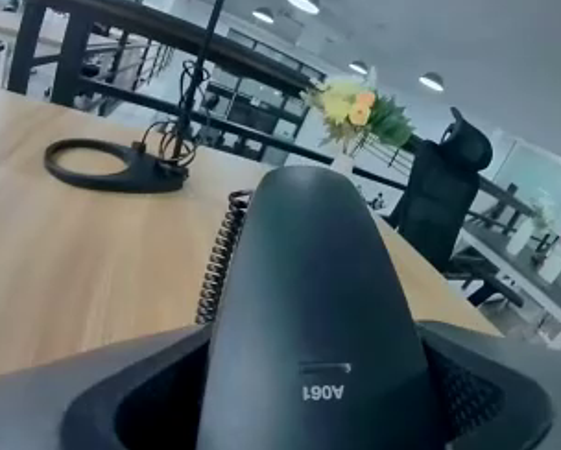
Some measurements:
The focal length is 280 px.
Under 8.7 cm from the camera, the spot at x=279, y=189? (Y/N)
N
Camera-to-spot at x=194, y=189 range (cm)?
Depth: 45.0 cm.
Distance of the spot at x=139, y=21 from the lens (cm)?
The spot at x=139, y=21 sits about 53.0 cm away.
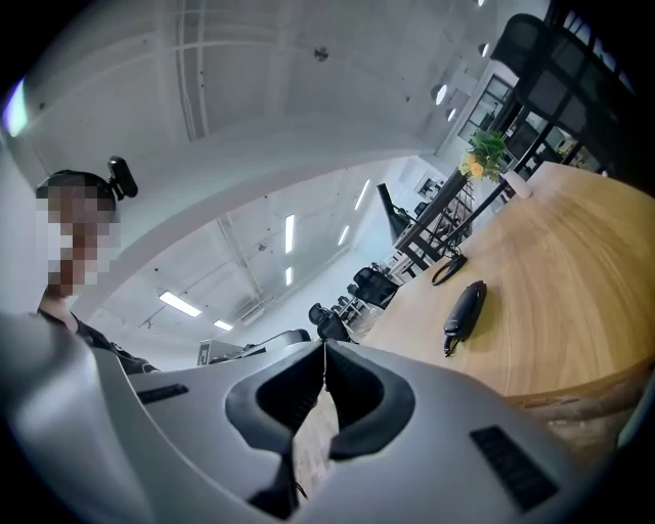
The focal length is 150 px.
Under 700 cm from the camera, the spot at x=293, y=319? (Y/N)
Y
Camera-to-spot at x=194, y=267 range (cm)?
Depth: 248.5 cm.
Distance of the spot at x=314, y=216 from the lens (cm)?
The spot at x=314, y=216 sits about 431.2 cm away.
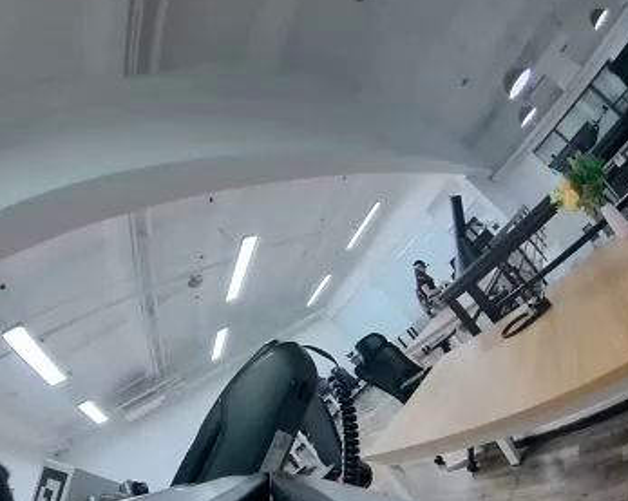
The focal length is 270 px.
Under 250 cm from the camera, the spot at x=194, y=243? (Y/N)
N
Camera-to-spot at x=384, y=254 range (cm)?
Depth: 580.5 cm.
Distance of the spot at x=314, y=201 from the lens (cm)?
The spot at x=314, y=201 sits about 463.1 cm away.
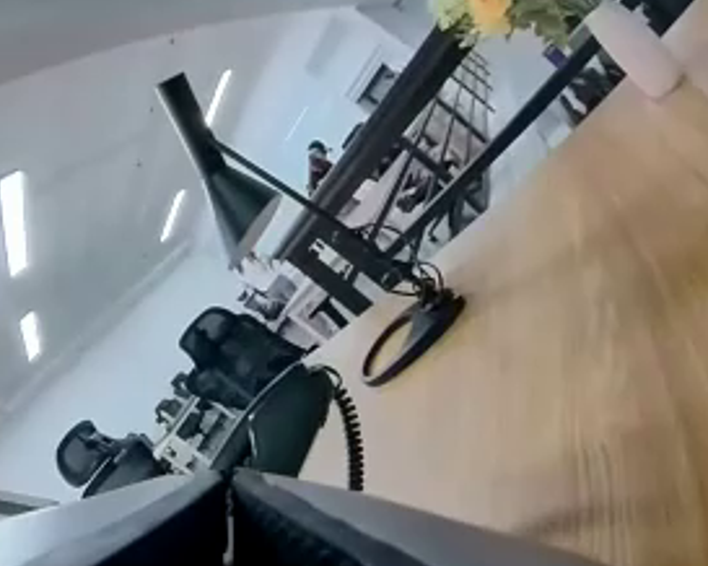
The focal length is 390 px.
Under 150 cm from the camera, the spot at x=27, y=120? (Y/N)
N
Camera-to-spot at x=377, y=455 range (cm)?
Depth: 44.1 cm.
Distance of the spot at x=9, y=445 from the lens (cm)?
The spot at x=9, y=445 sits about 331.1 cm away.
